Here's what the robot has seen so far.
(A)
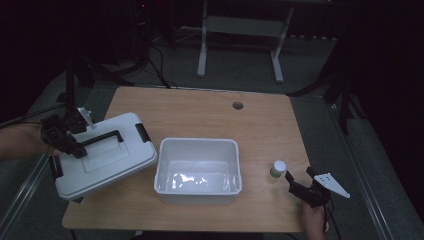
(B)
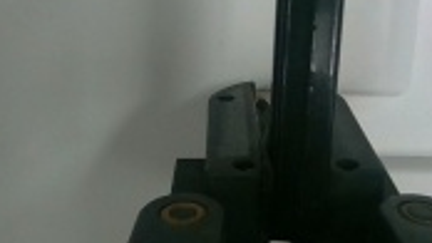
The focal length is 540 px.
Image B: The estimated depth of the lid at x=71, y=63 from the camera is 14.8 cm.
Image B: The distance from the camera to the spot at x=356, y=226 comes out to 7.8 cm.
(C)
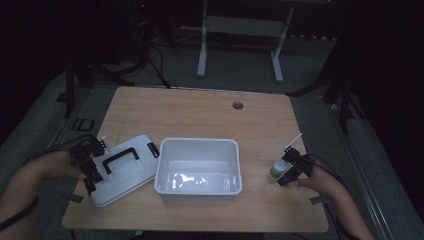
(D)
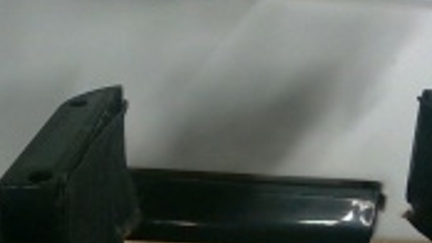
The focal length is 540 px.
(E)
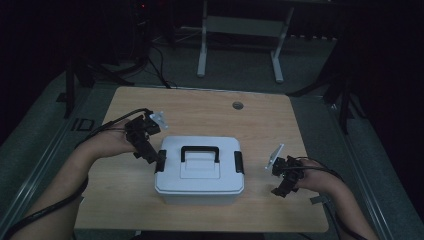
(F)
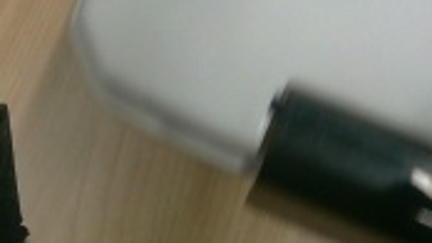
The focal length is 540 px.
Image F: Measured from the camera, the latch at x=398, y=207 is 11.0 cm away.
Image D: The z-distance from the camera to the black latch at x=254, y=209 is 13.4 cm.
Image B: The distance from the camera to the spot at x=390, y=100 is 15.1 cm.
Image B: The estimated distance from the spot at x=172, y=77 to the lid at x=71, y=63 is 2.8 cm.
